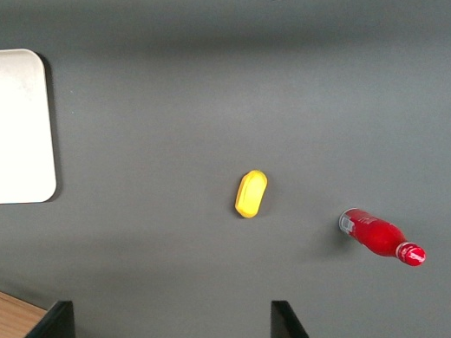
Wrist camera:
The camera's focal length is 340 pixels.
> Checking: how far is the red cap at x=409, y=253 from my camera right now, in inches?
Looks like 17.0in.
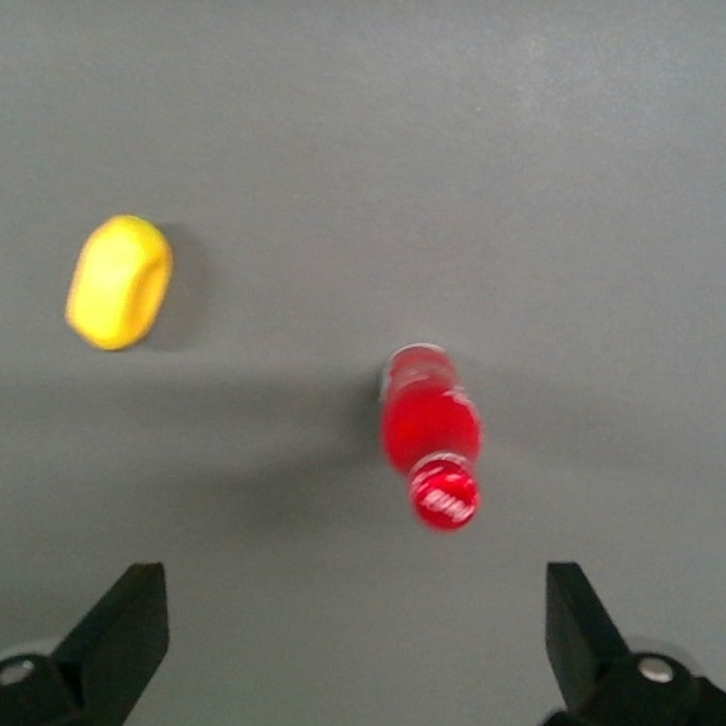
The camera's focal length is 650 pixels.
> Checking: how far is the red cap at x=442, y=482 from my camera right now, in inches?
Looks like 9.6in.
